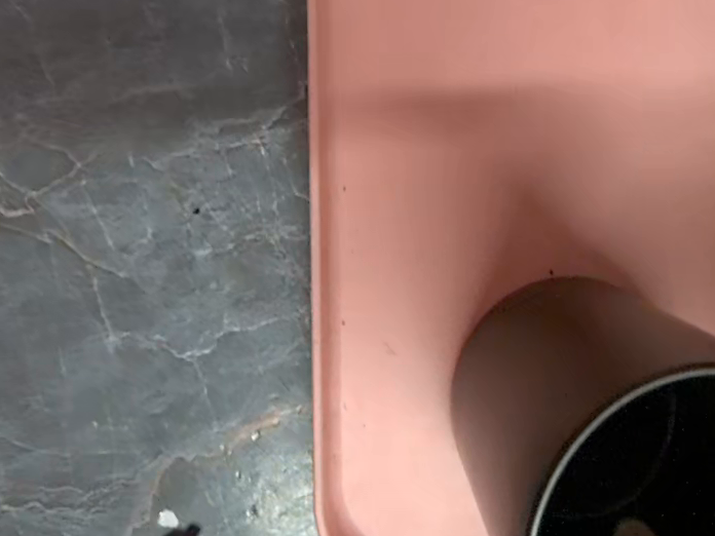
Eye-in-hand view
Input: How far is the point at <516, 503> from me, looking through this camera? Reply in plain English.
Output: Measured from the camera, the point at <516, 503> is 0.153 m away.
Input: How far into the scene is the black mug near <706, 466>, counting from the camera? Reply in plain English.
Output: The black mug near <706, 466> lies at roughly 0.216 m from the camera.
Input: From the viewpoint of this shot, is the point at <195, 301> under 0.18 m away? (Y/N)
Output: N
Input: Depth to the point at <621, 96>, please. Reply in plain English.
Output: The distance from the camera to the point at <621, 96> is 0.223 m.
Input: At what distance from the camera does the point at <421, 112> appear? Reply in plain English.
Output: The distance between the lens and the point at <421, 112> is 0.224 m.
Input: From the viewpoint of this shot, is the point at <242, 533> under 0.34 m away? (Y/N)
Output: Y
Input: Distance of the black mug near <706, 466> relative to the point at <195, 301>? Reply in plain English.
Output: The real-world distance between the point at <195, 301> and the black mug near <706, 466> is approximately 0.169 m.
